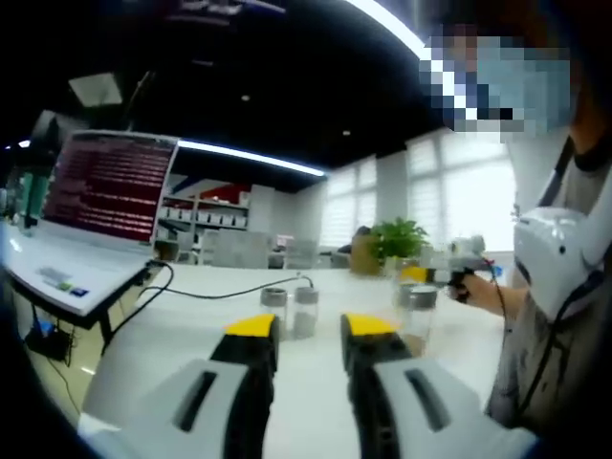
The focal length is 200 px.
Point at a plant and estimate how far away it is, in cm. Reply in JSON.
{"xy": [400, 239], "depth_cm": 107.1}
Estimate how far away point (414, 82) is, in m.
1.76
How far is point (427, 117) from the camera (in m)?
2.35
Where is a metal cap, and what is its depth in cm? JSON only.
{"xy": [273, 296], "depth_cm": 30.5}
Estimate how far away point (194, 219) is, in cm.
444.6
